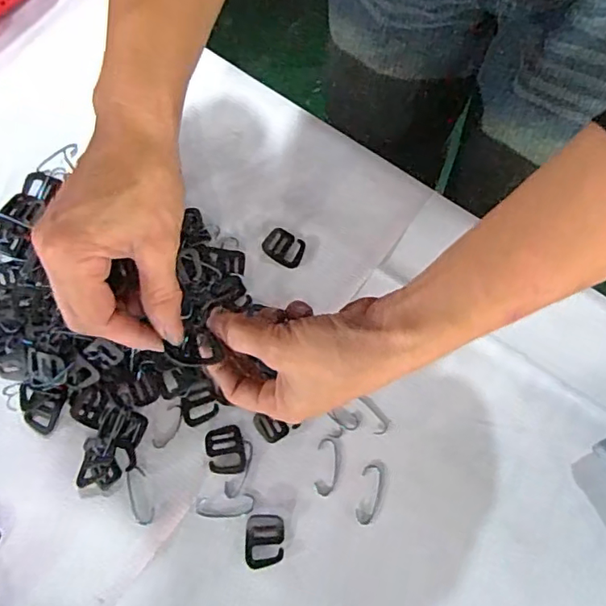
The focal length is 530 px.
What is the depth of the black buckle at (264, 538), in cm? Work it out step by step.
Edges: (264, 514), (264, 568)
Physical size ≈ 3.6 cm
Size in pixels = 568 − 514 = 54 px
Depth = focal length × physical size ÷ size in pixels = 530 × 3.6 ÷ 54 = 35.3 cm
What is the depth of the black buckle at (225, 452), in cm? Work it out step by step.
Edges: (225, 425), (225, 474)
Physical size ≈ 3.4 cm
Size in pixels = 474 − 425 = 49 px
Depth = focal length × physical size ÷ size in pixels = 530 × 3.4 ÷ 49 = 36.8 cm
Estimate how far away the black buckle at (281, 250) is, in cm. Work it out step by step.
Edges: (265, 238), (302, 259)
Physical size ≈ 3.4 cm
Size in pixels = √((302 − 265)² + (259 − 238)²) = 43 px
Depth = focal length × physical size ÷ size in pixels = 530 × 3.4 ÷ 43 = 41.9 cm
